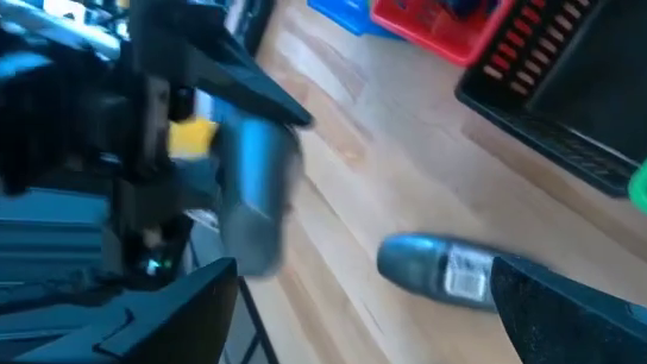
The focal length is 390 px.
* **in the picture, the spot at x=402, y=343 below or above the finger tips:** below
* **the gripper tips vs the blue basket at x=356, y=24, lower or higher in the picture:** lower
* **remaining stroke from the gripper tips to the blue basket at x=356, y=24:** 264 mm
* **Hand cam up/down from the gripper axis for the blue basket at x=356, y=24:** up
